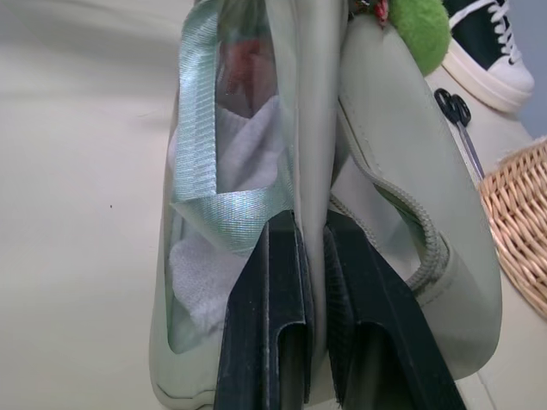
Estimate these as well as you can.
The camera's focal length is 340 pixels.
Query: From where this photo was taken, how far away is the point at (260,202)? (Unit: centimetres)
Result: 11.0
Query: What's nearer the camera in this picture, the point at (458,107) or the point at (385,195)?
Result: point at (385,195)
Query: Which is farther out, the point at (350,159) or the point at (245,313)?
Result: point at (350,159)
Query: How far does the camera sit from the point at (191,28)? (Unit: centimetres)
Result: 16.4
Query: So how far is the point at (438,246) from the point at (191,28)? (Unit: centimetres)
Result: 15.0
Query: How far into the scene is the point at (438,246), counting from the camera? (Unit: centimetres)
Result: 8.1
